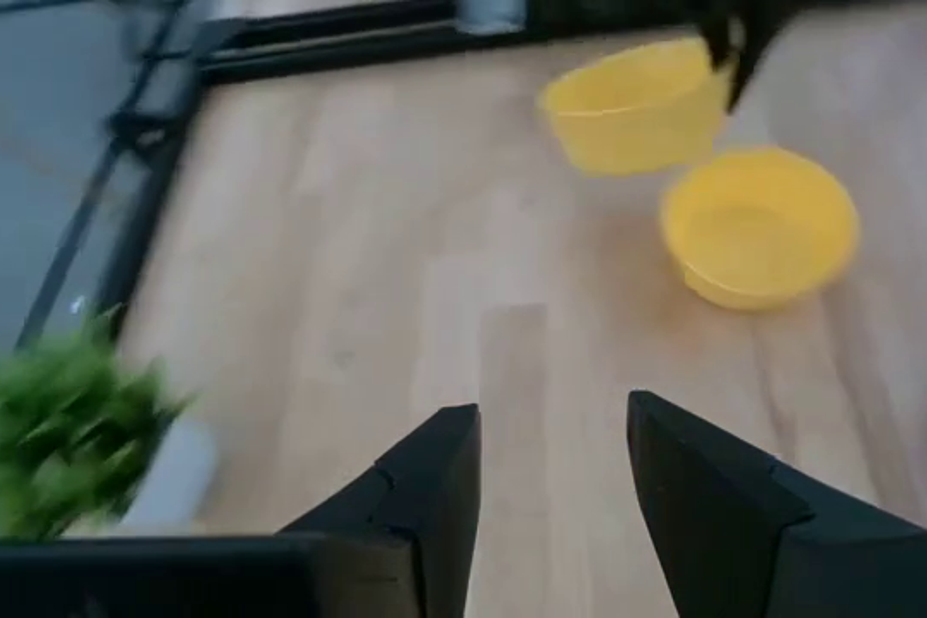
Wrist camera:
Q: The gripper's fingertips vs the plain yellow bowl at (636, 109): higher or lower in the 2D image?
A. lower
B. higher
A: A.
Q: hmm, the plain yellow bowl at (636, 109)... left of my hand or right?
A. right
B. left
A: A.
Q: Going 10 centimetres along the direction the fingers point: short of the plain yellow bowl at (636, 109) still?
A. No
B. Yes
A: B.
